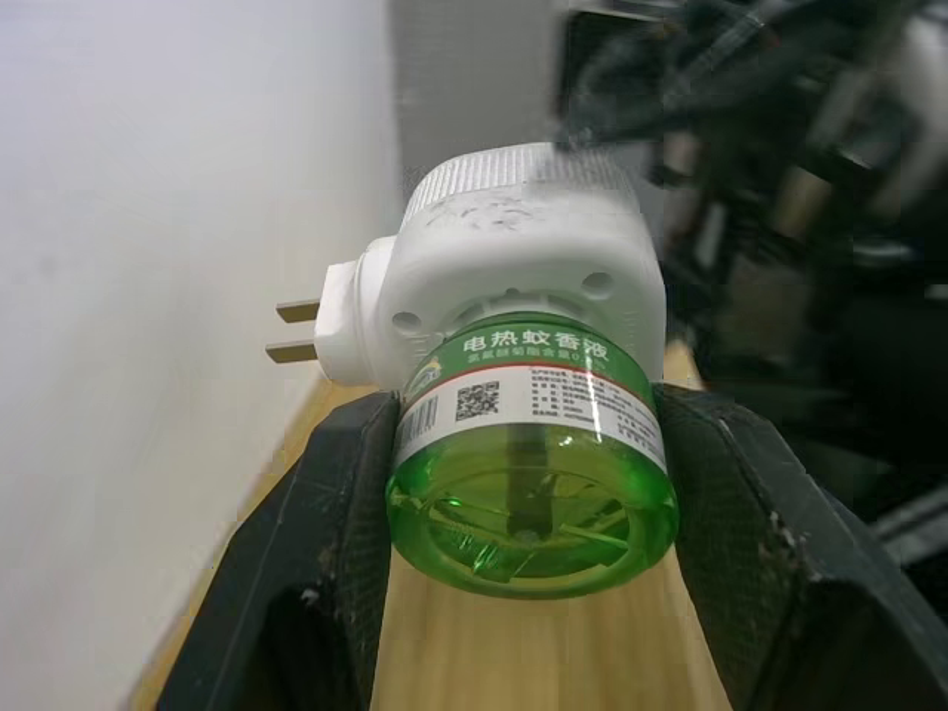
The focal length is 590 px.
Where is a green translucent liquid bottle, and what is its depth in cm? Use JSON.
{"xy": [531, 492], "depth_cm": 7.3}
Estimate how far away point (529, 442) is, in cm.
7.0
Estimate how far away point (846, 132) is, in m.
0.123
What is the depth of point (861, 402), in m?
0.841
